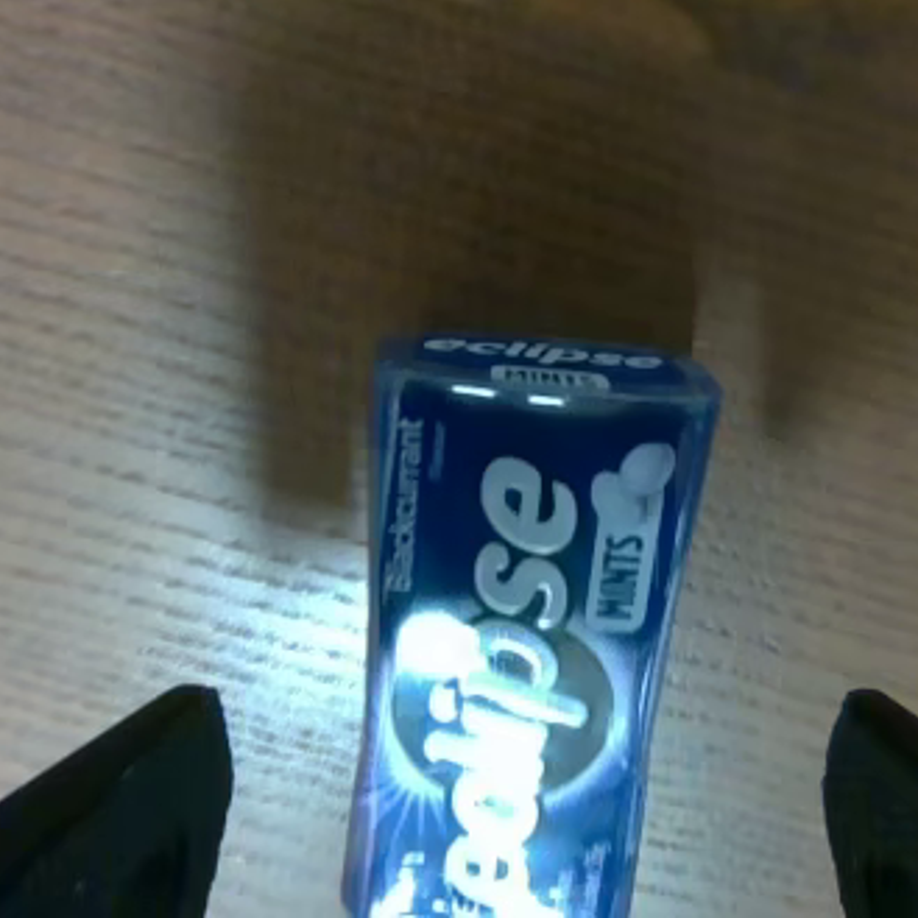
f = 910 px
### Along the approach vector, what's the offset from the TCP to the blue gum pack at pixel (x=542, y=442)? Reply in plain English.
The gripper's remaining advance to be level with the blue gum pack at pixel (x=542, y=442) is 1.7 cm.

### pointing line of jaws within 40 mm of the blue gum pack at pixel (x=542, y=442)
Yes

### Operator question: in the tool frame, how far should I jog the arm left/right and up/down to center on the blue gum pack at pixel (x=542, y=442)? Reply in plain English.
In gripper coordinates, pointing the fingers straight at the blue gum pack at pixel (x=542, y=442) calls for a shift of 0.3 cm to the right and 2.6 cm up.

